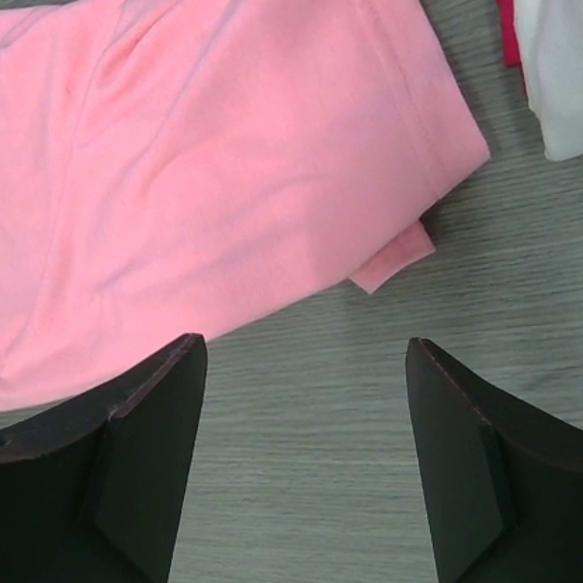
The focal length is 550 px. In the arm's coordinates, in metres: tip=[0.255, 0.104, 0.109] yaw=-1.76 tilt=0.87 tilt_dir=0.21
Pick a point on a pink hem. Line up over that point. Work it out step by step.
Pink hem: at (433, 104)
Going straight down, the gripper lands at: (397, 309)
Offset right in the image ≈ 0.016 m
Offset up in the image ≈ 0.082 m
Image right, in the arm's axes = (cos(yaw), sin(yaw)) = (cos(-1.76), sin(-1.76)) = (-0.188, -0.982)
Image up, in the arm's axes = (-sin(yaw), cos(yaw)) = (0.982, -0.188)
Move = offset right × image right + offset up × image up = 0.016 × (-0.188, -0.982) + 0.082 × (0.982, -0.188) = (0.078, -0.031) m
New position = tip + move = (0.255, 0.104) + (0.078, -0.031) = (0.333, 0.073) m
Length of the move = √(0.078² + (-0.031)²) = 0.084 m
Lined up already (within 0.02 m)? 0.084 ≥ 0.02, so no
